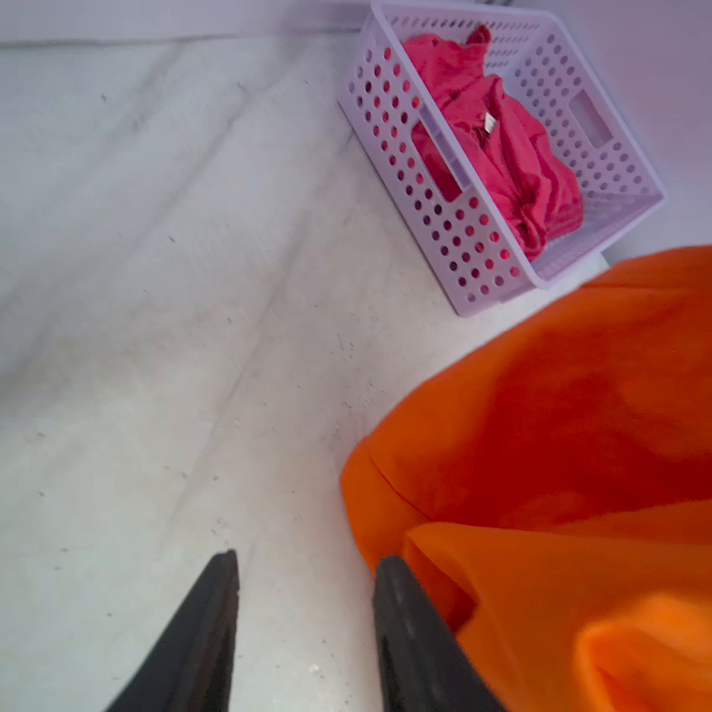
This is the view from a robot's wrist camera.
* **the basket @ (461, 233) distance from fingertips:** 30.0 centimeters.
